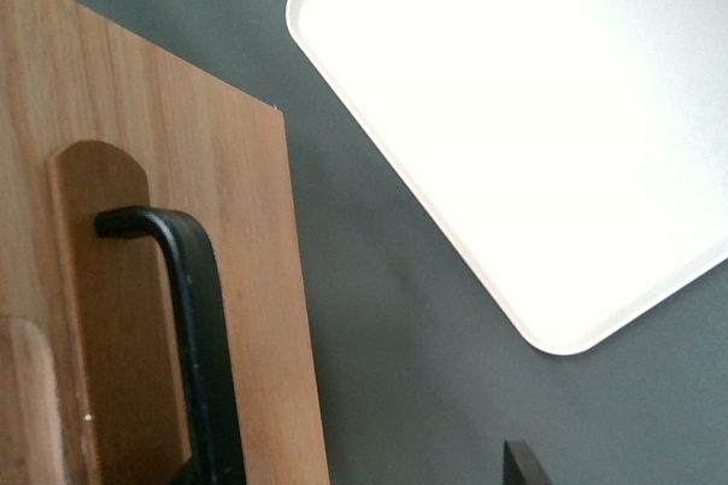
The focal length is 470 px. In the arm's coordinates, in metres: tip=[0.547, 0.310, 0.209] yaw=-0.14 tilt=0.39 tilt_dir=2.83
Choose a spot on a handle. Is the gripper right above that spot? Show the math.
Handle: at (204, 361)
Spot straight below the gripper: (490, 337)
Offset right in the image ~ -0.021 m
Offset up in the image ~ 0.039 m (measured in the arm's xy plane; from this camera angle, the point appears below the landing spot)
Image right, in the arm's axes = (cos(yaw), sin(yaw)) = (cos(-0.14), sin(-0.14)) = (0.990, -0.140)
Image up, in the arm's axes = (-sin(yaw), cos(yaw)) = (0.140, 0.990)
Move = offset right * image right + offset up * image up = -0.021 * (0.990, -0.140) + 0.039 * (0.140, 0.990) = (-0.015, 0.042) m
Goal = tip + move = (0.547, 0.310) + (-0.015, 0.042) = (0.532, 0.352) m
Length of the move = sqrt((-0.015)**2 + 0.042**2) = 0.045 m
Lined up (within 0.02 m)? 0.045 >= 0.02, so no
